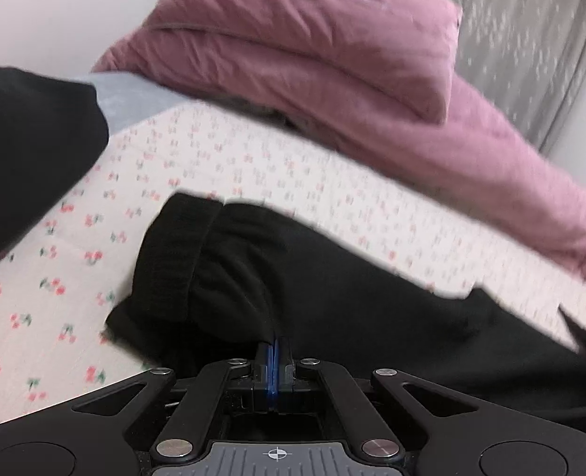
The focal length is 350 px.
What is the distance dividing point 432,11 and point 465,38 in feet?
5.80

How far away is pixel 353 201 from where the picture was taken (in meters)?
0.49

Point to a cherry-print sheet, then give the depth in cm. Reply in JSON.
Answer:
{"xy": [18, 311], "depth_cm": 15.7}

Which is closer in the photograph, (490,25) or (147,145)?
(147,145)

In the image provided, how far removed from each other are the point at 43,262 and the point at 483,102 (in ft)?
3.12

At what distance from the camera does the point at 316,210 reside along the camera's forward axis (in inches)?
16.78

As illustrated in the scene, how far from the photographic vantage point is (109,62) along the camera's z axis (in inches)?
24.86

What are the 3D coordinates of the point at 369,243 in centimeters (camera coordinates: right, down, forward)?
(8.9, 0.6, 40.6)

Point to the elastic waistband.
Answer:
[175, 254]

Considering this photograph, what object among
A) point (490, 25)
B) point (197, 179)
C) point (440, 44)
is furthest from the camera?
point (490, 25)

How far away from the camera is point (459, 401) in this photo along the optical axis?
0.237 feet

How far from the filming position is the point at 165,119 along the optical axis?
49.5 centimetres

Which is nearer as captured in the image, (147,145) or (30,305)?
(30,305)

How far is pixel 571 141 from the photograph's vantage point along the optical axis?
6.143 ft

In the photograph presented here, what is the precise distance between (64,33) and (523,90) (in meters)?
2.65

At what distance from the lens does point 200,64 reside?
0.62 metres

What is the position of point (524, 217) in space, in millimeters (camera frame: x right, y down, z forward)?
(545, -55, 699)

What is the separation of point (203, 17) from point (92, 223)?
53.9cm

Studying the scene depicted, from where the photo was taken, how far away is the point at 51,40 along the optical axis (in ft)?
2.78
